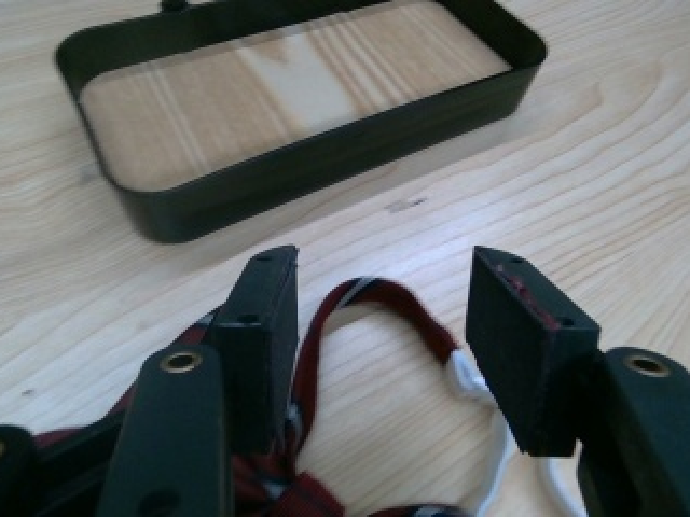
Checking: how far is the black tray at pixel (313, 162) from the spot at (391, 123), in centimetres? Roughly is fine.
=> approx 4 cm
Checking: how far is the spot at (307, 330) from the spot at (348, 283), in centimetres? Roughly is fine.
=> approx 2 cm
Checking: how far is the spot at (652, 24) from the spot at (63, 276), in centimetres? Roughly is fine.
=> approx 35 cm
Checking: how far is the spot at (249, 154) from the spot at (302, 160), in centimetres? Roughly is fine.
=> approx 3 cm
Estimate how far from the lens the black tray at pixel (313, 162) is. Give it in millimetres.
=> It's about 178 mm away.
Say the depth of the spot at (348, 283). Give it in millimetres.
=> Maybe 158 mm.
